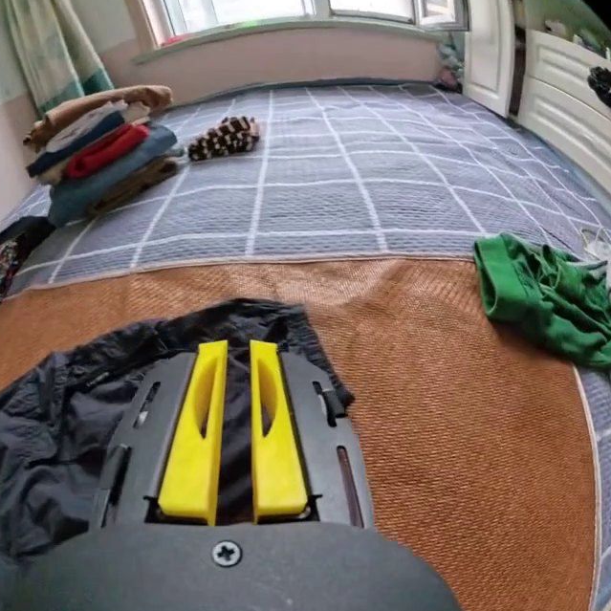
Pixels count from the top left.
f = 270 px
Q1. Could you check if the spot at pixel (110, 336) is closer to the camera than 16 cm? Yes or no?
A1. No

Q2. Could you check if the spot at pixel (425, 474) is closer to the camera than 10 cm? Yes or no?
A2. No

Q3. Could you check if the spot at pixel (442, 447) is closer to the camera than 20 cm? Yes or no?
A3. No

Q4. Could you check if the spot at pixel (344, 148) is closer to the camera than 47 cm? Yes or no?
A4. No

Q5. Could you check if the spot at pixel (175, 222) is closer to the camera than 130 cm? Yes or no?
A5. Yes

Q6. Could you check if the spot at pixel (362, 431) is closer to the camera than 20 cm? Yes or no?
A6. No

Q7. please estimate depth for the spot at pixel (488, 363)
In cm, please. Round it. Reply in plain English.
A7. Around 37 cm.

